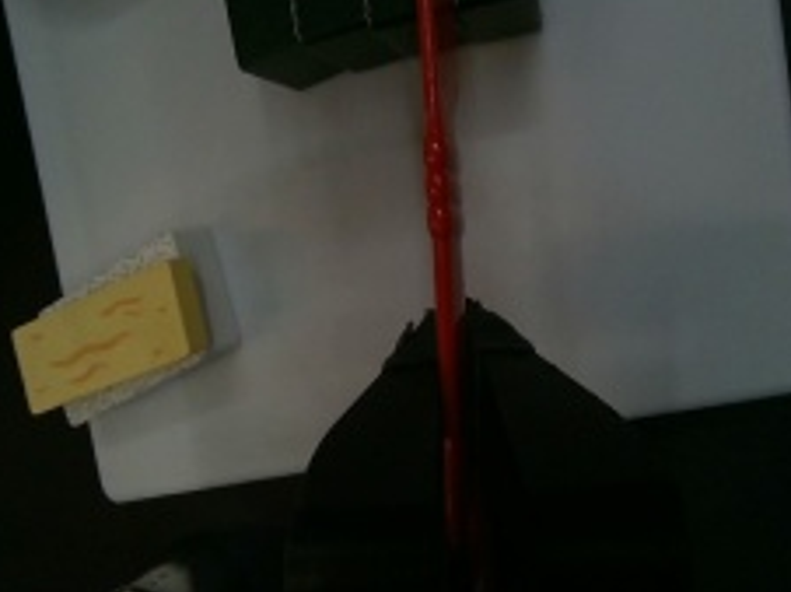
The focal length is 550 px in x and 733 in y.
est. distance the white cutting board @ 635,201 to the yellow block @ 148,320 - 0.15 m
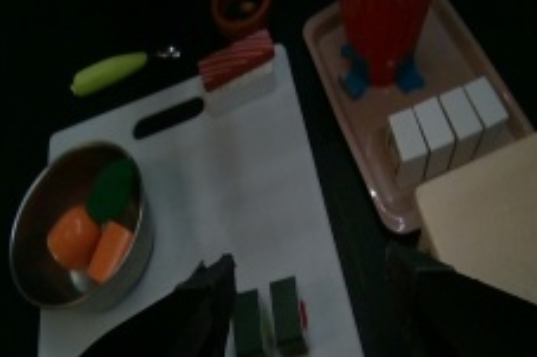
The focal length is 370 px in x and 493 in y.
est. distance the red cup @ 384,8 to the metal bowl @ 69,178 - 0.31 m
